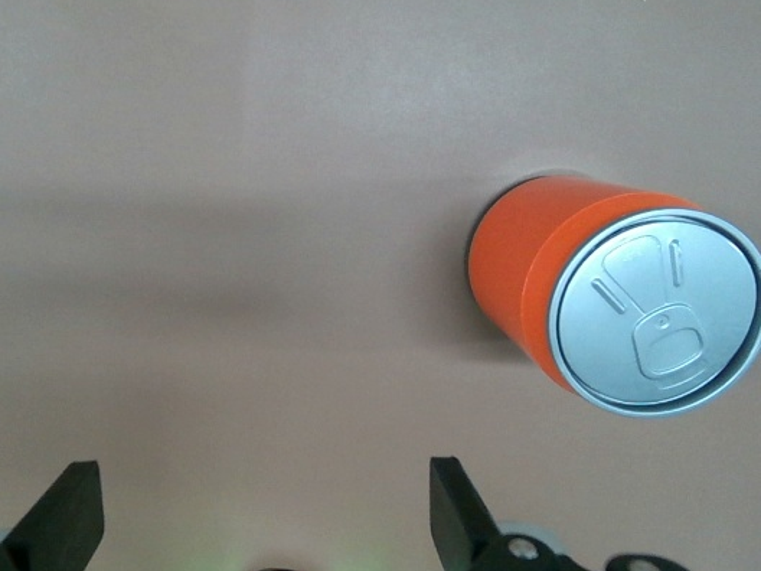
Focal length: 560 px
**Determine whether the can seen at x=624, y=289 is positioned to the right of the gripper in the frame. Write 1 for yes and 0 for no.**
1

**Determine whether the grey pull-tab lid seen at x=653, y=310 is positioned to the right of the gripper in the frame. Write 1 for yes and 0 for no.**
1

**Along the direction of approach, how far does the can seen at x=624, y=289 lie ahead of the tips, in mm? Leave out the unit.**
249

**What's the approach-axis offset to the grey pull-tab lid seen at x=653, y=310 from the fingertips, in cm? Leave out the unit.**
25.0

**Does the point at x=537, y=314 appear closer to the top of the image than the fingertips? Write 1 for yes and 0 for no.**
1

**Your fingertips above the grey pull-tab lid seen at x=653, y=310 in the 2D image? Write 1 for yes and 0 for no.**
0

